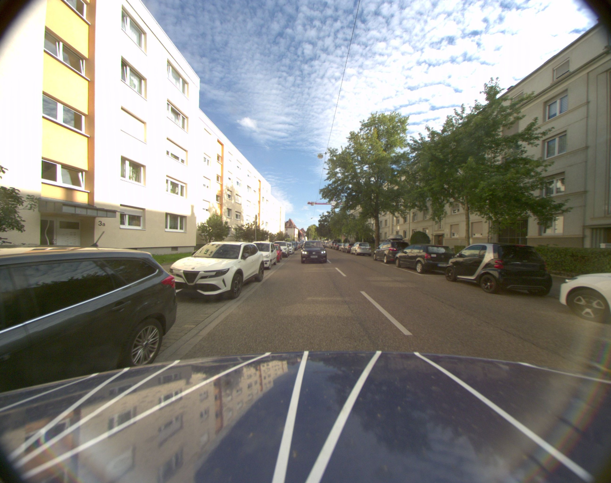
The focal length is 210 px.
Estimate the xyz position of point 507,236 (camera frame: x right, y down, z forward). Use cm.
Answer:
(2032, -71, 2169)

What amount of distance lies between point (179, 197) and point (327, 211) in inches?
2577

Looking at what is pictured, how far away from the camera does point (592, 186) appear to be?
46.6 ft

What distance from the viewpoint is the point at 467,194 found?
12.5m

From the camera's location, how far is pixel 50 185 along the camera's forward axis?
9.40m

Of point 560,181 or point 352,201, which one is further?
point 352,201

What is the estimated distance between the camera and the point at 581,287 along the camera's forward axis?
435 cm

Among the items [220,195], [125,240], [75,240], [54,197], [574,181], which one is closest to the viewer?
[54,197]

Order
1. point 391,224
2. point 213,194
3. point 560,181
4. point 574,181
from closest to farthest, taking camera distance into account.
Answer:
point 574,181, point 560,181, point 213,194, point 391,224

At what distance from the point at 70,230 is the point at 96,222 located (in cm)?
142

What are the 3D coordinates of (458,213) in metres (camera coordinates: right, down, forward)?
(19.14, -3.89, 27.10)

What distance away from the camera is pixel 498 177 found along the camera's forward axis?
1079 centimetres

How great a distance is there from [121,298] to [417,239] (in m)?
27.5

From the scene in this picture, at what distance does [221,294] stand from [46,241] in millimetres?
10418

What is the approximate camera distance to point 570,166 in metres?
15.3

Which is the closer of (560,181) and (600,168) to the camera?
(600,168)

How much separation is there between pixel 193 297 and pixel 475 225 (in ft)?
95.6

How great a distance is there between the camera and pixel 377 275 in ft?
32.8

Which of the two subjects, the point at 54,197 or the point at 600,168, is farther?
the point at 600,168

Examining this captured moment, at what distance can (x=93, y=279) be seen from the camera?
86.9 inches

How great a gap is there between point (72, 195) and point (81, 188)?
720mm

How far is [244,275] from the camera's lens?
21.1 feet

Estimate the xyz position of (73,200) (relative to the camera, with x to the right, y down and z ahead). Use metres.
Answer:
(-11.03, -2.05, 10.13)
